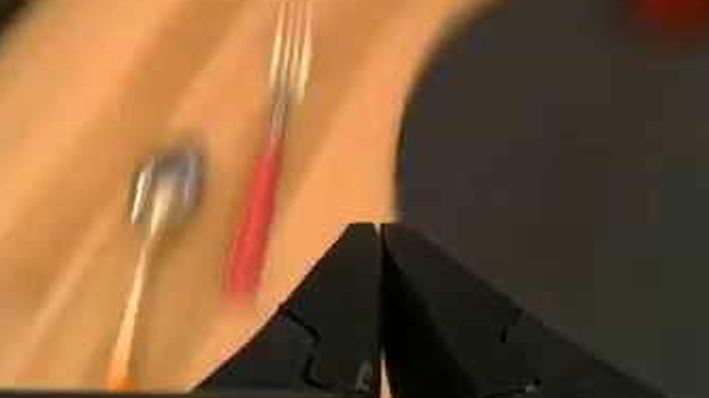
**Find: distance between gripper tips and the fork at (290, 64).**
346 millimetres.

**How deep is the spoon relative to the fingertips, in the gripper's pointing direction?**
295 millimetres.

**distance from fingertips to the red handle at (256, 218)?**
296 millimetres.

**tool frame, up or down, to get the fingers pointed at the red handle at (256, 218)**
Down.

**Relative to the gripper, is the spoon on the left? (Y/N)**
Y.

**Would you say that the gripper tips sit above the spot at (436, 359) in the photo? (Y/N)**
Y.

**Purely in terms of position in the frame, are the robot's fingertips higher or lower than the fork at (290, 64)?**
Lower.

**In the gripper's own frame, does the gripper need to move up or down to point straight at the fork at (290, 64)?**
Down.

